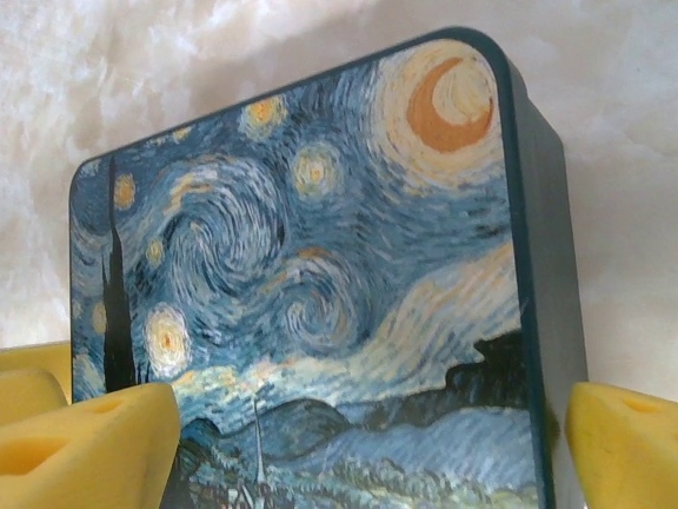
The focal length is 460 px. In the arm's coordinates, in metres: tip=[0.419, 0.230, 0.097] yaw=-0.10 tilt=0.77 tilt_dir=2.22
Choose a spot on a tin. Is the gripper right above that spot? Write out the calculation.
Tin: pixel (323, 273)
Going straight down, the gripper lands at: (397, 395)
Offset right in the picture ≈ -0.021 m
Offset up in the picture ≈ 0.026 m
Picture right, in the arm's axes = (cos(yaw), sin(yaw)) = (cos(-0.10), sin(-0.10)) = (0.995, -0.100)
Picture up, in the arm's axes = (-sin(yaw), cos(yaw)) = (0.100, 0.995)
Move = offset right * picture right + offset up * picture up = -0.021 * (0.995, -0.100) + 0.026 * (0.100, 0.995) = (-0.018, 0.028) m
New position = tip + move = (0.419, 0.230) + (-0.018, 0.028) = (0.401, 0.258) m
Distance to move = sqrt((-0.018)^2 + 0.028^2) = 0.033 m
Lined up (within 0.02 m)? 0.033 >= 0.02, so no
